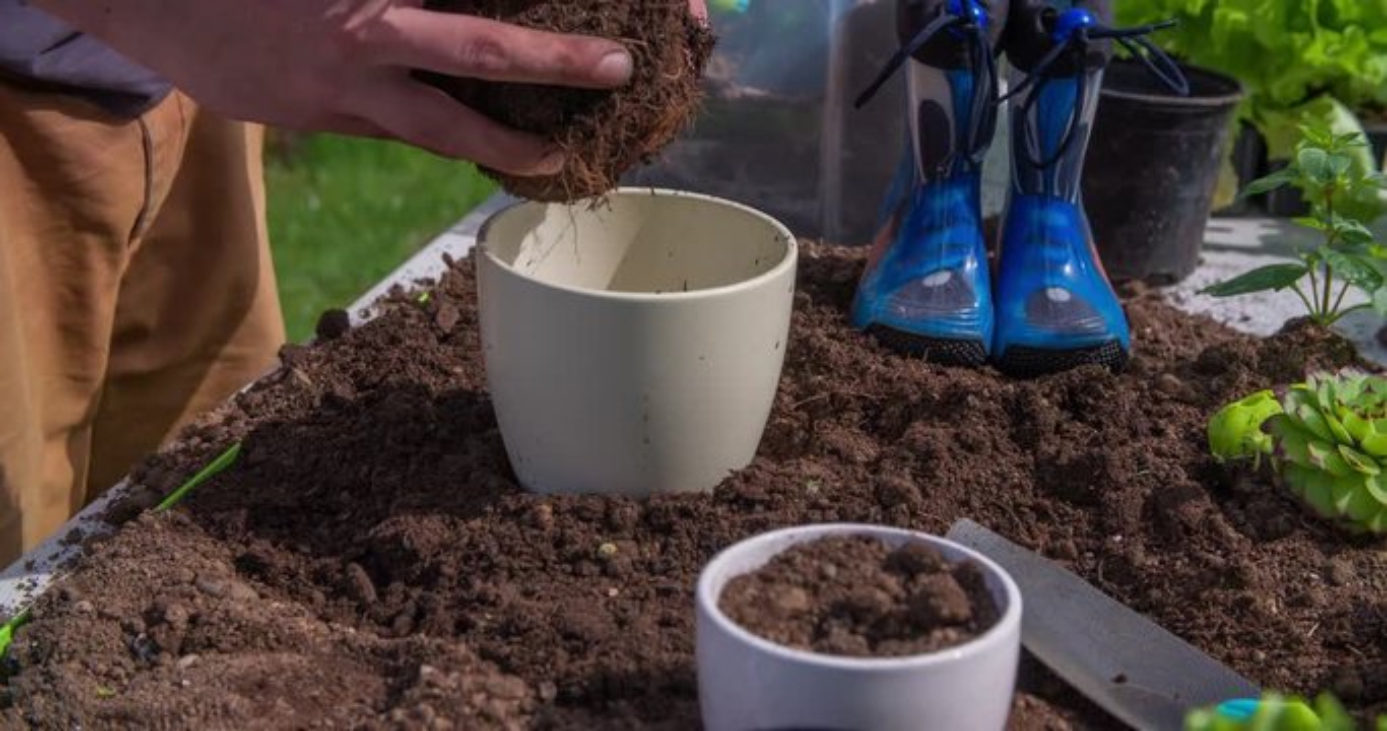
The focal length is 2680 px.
width of the plastic container @ (632,340) (inches)? About 5.7 inches
Camera-to-pot rim @ (857,662) range (inches)? About 37.7 inches
How long is the pot rim @ (857,662), measured along its longest visible side (inches)? About 4.7 inches
Which is nearer to us in this shot, the black plastic pot @ (1156,169) or the plastic container @ (632,340)? The plastic container
